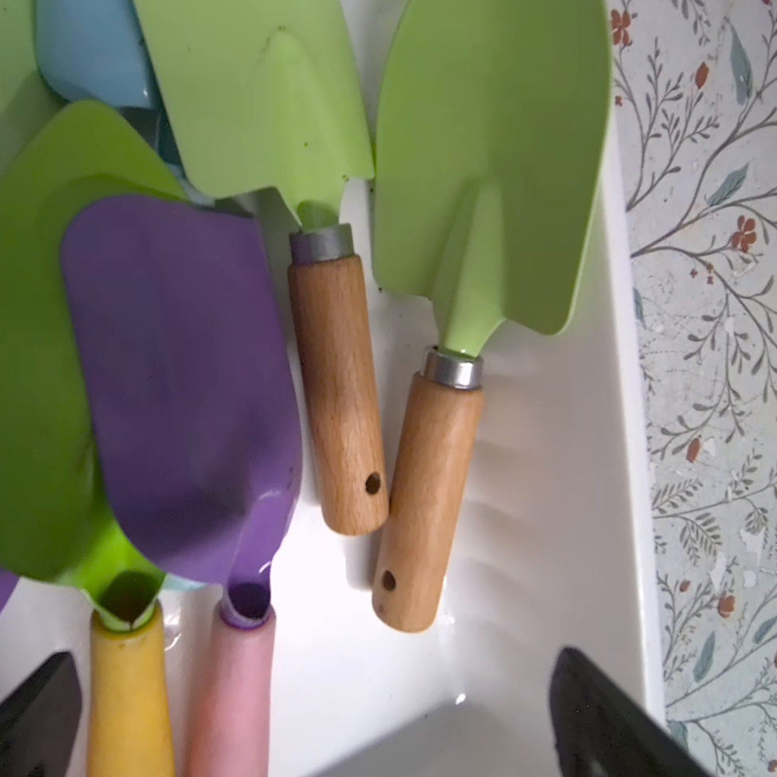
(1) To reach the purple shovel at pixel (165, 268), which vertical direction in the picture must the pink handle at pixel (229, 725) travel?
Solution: Up.
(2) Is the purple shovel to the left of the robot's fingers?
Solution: Yes.
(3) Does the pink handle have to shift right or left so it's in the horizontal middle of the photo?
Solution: Right.
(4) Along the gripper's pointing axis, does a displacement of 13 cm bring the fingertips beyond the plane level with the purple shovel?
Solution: Yes.
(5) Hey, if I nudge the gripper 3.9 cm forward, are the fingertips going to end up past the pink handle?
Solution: Yes.
